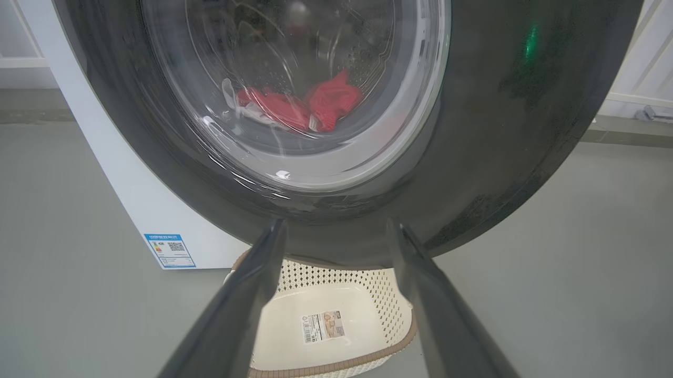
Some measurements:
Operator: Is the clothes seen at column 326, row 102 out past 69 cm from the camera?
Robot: No.
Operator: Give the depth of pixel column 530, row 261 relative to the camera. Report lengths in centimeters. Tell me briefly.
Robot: Looks like 67.3 cm.
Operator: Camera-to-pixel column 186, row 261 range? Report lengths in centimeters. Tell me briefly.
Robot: About 52.8 cm from the camera.
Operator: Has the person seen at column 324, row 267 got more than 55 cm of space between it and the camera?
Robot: There isn't a person in this view.
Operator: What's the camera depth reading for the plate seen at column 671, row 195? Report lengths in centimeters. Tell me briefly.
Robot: I can't find the plate in this picture.
